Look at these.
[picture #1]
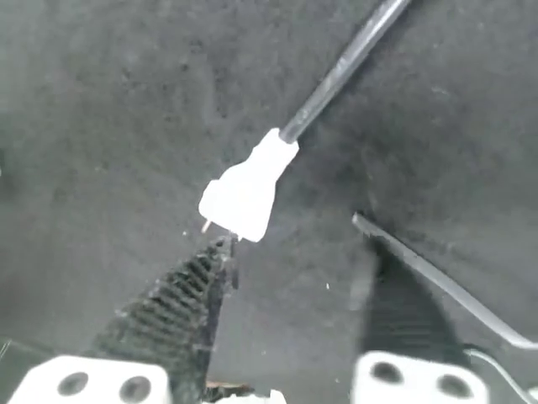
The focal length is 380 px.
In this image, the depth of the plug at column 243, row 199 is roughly 13.4 cm.
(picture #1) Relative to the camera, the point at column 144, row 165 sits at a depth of 13.2 cm.
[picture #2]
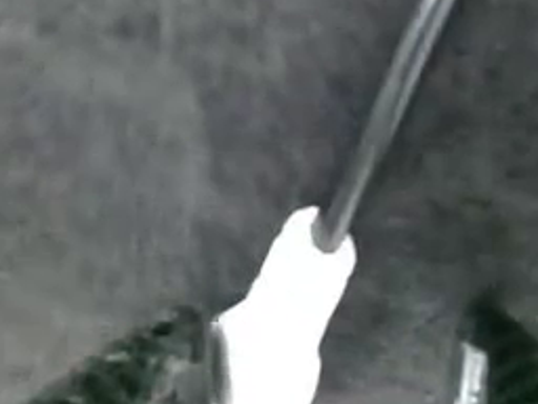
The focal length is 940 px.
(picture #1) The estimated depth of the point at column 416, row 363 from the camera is 7.8 cm.
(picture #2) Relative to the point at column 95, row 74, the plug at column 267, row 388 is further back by 2.7 cm.
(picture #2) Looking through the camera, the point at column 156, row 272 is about 11.7 cm away.
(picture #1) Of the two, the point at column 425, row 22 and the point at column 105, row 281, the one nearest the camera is the point at column 425, row 22.
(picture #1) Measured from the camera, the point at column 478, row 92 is 10.4 cm away.
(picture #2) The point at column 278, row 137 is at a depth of 9.8 cm.
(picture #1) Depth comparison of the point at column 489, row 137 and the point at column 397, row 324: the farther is the point at column 489, row 137.
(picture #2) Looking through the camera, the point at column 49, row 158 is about 10.4 cm away.
